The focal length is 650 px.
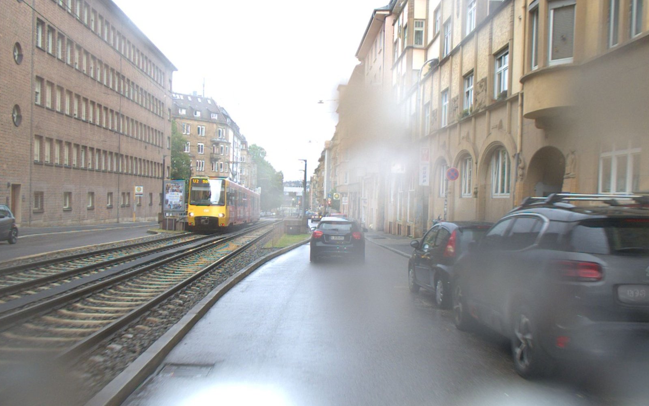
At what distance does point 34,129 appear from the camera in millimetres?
39178

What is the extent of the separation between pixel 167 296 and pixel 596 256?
751 centimetres

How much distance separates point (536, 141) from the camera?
63.6ft

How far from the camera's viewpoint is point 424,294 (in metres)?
13.1

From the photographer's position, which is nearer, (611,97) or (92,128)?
(611,97)

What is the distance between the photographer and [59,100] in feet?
144

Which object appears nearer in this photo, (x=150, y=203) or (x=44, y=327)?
(x=44, y=327)

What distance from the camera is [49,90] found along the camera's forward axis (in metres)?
42.1

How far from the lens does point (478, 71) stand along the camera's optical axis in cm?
2599

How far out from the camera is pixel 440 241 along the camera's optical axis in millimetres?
12038

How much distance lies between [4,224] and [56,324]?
1781 cm

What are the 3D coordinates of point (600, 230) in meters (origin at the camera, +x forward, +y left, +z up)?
(5.98, -2.51, -0.24)

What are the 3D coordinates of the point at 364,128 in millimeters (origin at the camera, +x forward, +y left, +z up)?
(68428, -4210, 7415)

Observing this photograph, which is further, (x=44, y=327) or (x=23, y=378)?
(x=44, y=327)

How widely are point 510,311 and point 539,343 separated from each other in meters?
0.73

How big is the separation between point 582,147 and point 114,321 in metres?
12.0

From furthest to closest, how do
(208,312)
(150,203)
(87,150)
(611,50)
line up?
1. (150,203)
2. (87,150)
3. (611,50)
4. (208,312)

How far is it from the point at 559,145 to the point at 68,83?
1429 inches

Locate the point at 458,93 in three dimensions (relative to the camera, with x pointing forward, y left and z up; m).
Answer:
(29.27, -5.97, 4.65)

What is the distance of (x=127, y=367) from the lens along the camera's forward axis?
21.1 ft

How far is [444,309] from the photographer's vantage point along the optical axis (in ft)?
35.8

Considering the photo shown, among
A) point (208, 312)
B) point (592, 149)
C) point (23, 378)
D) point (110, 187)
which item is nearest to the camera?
point (23, 378)

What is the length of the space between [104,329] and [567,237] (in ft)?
20.1
